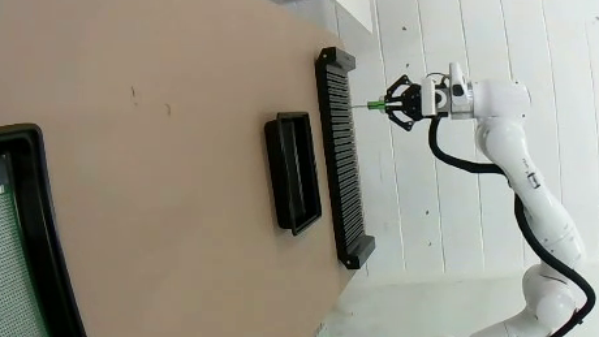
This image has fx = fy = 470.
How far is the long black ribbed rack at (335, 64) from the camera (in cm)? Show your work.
Physical span ≈ 48.0 cm
Opposite edges: (333, 47), (357, 268)
Span in the image = sqrt((357 - 333)^2 + (268 - 47)^2) = 222 px
Distance from the camera = focal length * physical span / span in the image = 470 * 48.0 / 222 = 101.6 cm
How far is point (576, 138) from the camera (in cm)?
188.6
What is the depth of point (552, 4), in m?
1.777
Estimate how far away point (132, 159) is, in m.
0.394
